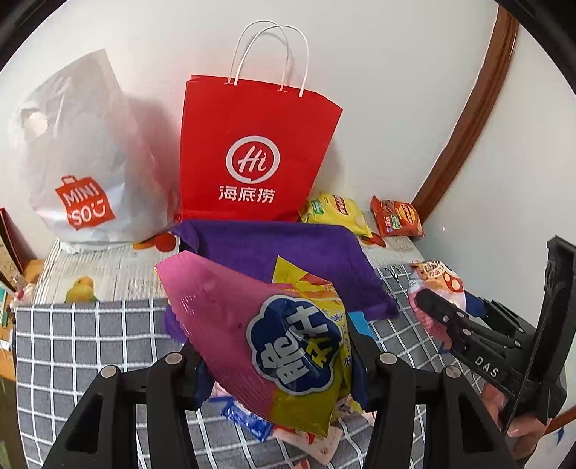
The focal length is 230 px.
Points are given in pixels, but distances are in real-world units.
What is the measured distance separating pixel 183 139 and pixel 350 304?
1.199 feet

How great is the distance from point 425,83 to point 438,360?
0.602 metres

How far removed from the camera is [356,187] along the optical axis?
0.593 meters

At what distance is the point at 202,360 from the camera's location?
0.073 metres

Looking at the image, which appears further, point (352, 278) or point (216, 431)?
point (352, 278)

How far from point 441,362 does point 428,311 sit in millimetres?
288

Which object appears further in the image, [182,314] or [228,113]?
[228,113]

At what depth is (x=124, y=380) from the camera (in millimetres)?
57

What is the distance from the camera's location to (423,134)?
0.509m

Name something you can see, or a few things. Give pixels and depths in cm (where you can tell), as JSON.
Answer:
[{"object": "red paper bag", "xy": [254, 155], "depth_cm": 34.1}, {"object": "white plastic bag", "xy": [85, 174]}]

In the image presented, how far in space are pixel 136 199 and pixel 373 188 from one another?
0.565 metres

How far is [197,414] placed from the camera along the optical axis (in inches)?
7.45

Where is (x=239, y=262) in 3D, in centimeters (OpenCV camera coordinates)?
(-8.1, 4.6, 38.2)

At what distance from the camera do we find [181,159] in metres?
0.311

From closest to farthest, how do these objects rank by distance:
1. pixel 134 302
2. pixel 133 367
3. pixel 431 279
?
pixel 431 279, pixel 133 367, pixel 134 302

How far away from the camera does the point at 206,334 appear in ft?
0.237

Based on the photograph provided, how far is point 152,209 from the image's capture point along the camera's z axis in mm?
334

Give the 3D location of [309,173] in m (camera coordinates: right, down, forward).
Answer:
(0.036, -0.104, 0.384)
